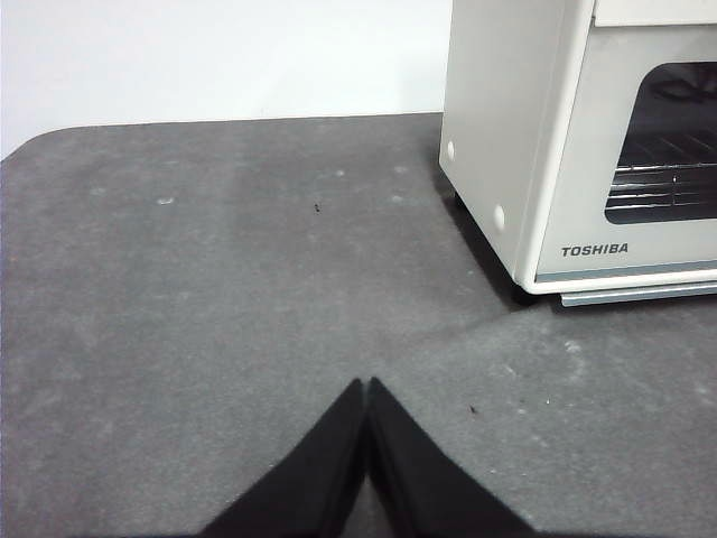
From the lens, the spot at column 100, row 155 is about 0.582m away.
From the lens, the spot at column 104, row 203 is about 0.476m away.
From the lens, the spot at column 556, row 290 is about 0.311m away.
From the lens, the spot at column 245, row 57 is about 0.635m away.
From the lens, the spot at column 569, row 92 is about 0.242m away.
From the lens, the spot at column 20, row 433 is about 0.259m away.
